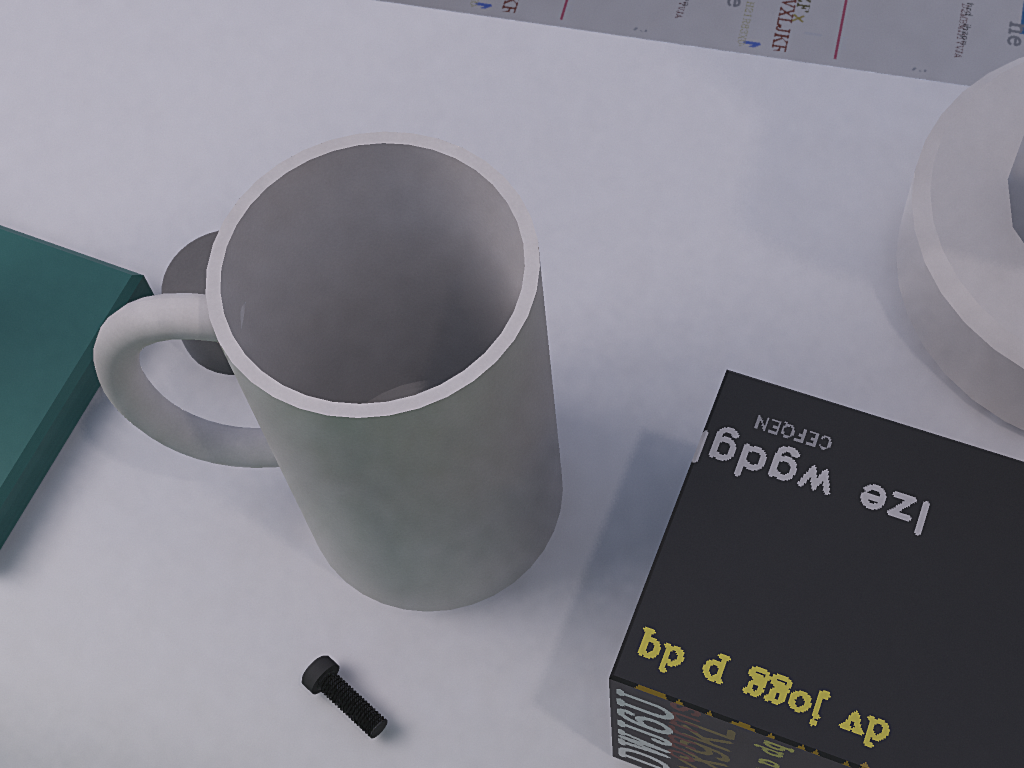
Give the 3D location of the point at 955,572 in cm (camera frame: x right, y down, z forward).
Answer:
(9.1, 3.9, 31.5)

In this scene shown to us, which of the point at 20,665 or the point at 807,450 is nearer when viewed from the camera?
the point at 807,450

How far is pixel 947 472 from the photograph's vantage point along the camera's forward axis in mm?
326

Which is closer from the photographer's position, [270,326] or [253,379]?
[253,379]

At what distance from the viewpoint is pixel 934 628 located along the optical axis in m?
0.310

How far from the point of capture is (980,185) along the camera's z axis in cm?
39.4

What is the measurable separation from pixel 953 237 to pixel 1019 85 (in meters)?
0.053

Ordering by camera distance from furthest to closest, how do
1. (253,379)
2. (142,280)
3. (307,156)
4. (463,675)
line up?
(142,280)
(463,675)
(307,156)
(253,379)

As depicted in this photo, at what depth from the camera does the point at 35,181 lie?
1.509 feet

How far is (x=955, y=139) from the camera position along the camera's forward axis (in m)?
0.401

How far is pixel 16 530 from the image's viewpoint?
40.6cm

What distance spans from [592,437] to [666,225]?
0.230 ft

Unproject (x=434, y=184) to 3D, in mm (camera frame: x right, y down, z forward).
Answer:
(-17, -43, 331)

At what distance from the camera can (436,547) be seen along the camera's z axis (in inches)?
13.80

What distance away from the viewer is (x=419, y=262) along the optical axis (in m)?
0.362

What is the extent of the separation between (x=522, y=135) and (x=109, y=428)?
0.481 feet

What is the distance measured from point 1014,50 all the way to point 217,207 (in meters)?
1.124
